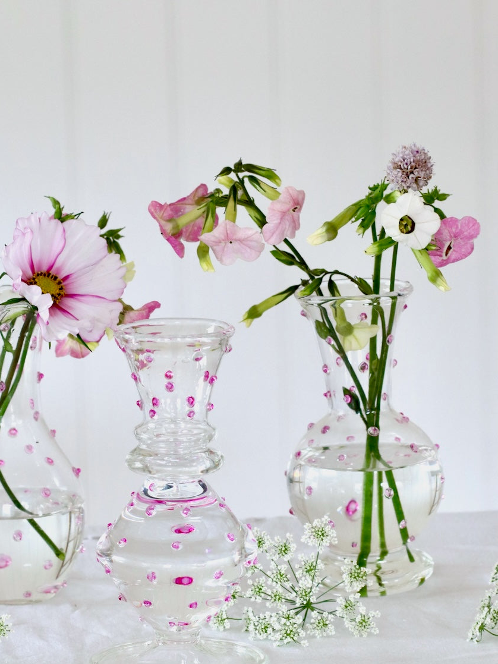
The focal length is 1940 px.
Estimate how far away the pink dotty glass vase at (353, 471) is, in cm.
105.8
